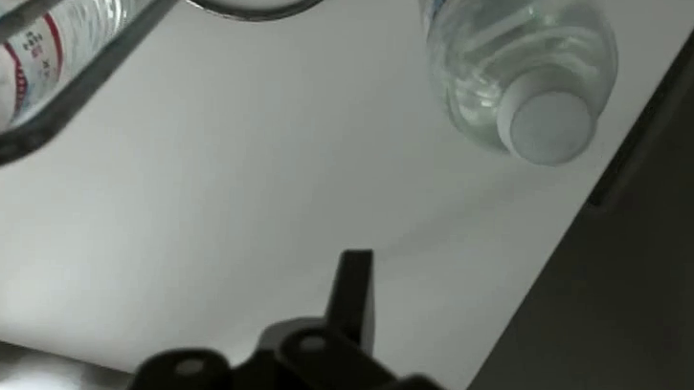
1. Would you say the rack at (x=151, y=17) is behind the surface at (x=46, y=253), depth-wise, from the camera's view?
No
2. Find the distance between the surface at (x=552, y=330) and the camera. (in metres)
1.149 metres
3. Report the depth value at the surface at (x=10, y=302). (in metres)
0.521 metres
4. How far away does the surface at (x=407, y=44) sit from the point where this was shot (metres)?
0.390 metres
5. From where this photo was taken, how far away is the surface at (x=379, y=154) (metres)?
0.429 metres
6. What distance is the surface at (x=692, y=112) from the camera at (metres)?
1.017 metres
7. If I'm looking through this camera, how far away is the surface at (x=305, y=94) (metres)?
0.411 metres
